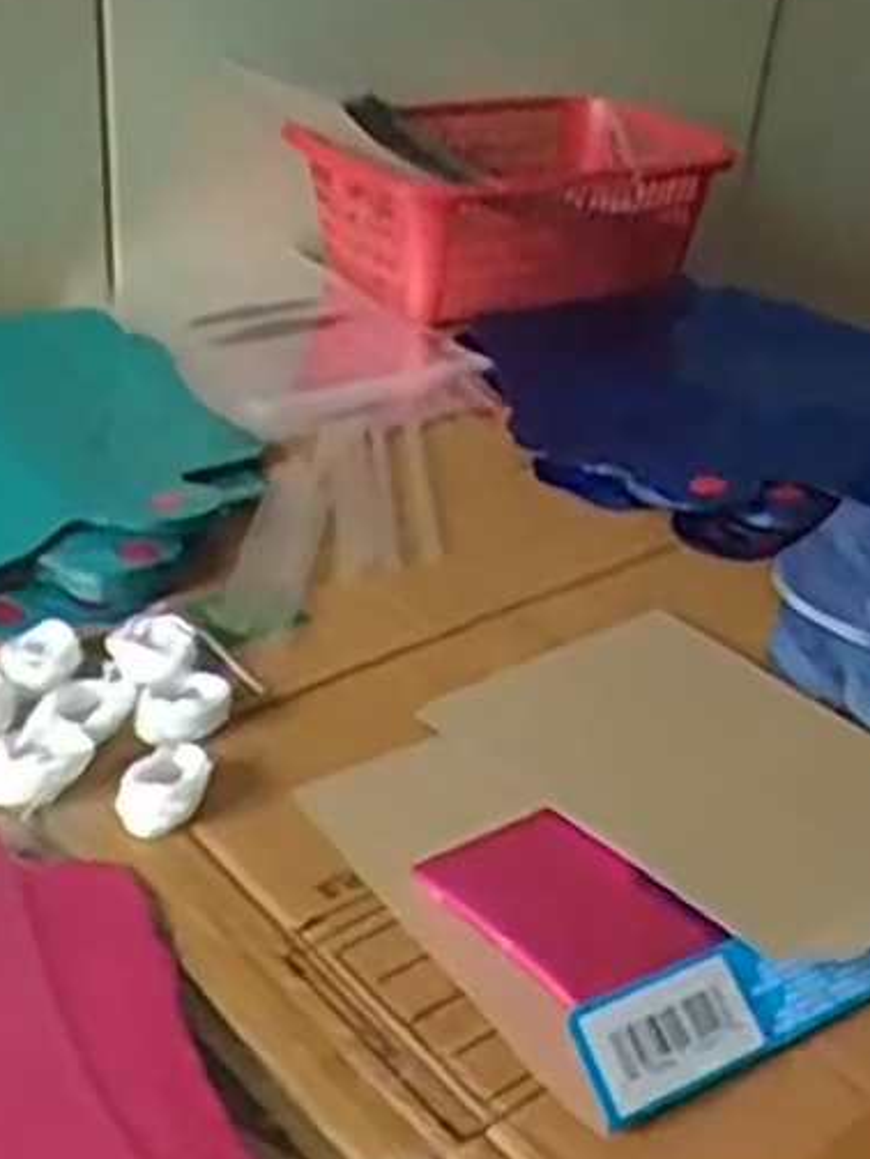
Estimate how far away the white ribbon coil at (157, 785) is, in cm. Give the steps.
Endpoints: (116, 791), (206, 791)
Actual span ≈ 2.6 cm
Span in pixels = 206 - 116 = 90 px
Focal length ≈ 1610 px
Depth = focal length · actual span / span in pixels = 1610 · 2.6 / 90 = 46.5 cm
